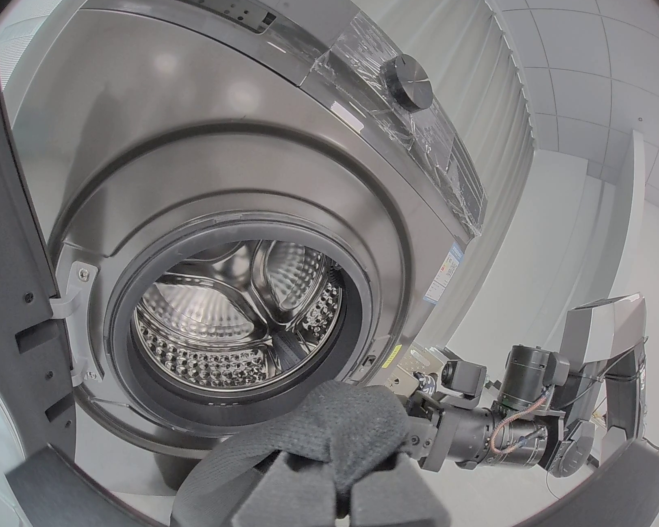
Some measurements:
What distance is the spot at (x=354, y=116) from the camera at?
A. 9.3 cm B. 17.6 cm
B. 17.6 cm
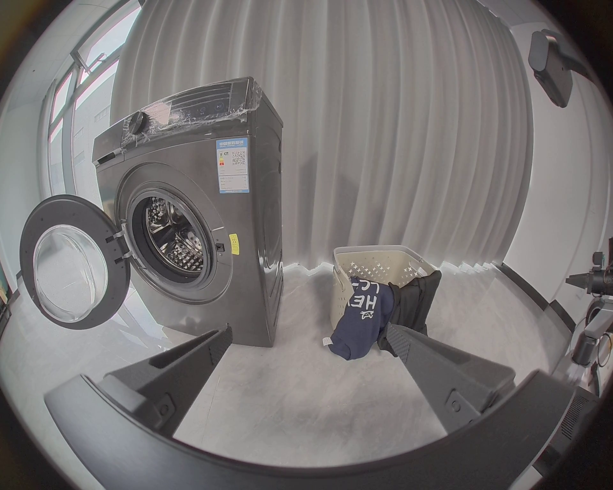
What distance is the spot at (x=444, y=291) from the camera at?
A. 48.3 cm B. 24.8 cm C. 183.6 cm D. 94.2 cm
D. 94.2 cm
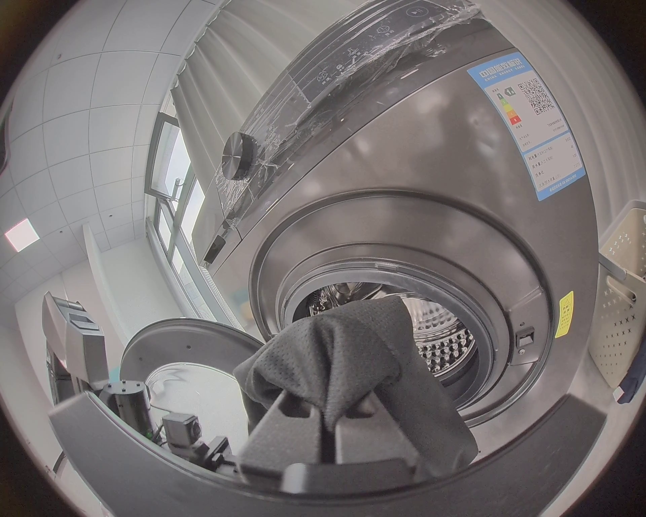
What distance is the spot at (x=203, y=225) from the camera at?
A. 30.4 cm B. 19.6 cm
A. 30.4 cm
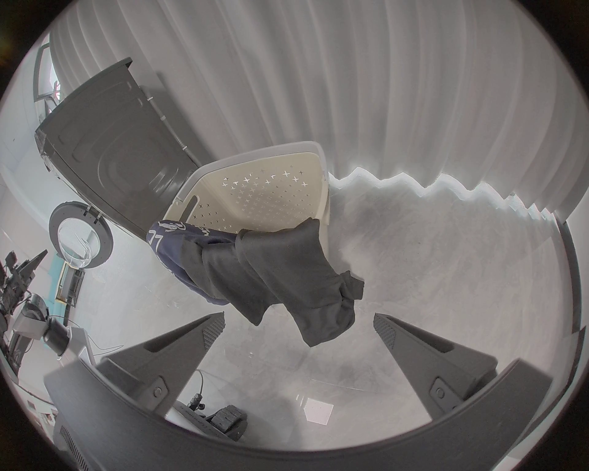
What distance is the spot at (x=263, y=244) from the camera at?
A. 9.5 cm B. 20.6 cm
B. 20.6 cm
